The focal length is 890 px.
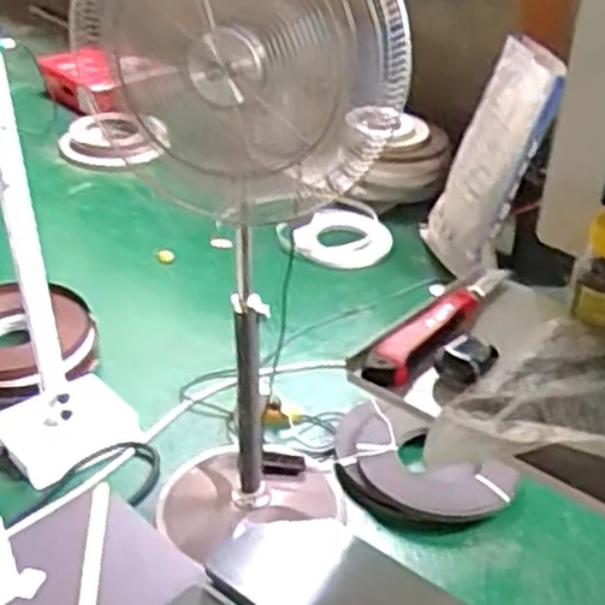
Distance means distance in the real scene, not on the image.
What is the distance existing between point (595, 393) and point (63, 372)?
176.1 centimetres

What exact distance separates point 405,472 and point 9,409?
949 millimetres

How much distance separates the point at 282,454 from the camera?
2.135 meters

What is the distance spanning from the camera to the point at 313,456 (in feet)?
6.879

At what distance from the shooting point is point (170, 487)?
2.042 m

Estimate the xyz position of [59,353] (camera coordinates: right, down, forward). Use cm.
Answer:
(-59.2, 12.9, 221.8)

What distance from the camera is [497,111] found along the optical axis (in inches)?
109.47

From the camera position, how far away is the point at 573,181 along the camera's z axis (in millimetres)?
797

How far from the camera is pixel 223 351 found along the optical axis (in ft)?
7.931

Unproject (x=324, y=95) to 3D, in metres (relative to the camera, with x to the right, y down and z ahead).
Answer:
(0.035, -0.302, 1.376)

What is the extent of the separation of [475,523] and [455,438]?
140.1 centimetres

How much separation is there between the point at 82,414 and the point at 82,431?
4.3 centimetres

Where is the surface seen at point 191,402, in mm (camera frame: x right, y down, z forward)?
(-276, 253, 2232)

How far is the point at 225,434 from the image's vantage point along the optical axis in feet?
6.865

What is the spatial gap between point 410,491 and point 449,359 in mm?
1400

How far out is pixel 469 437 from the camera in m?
0.612

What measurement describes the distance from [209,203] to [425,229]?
1.587 meters

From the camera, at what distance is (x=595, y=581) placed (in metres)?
1.759
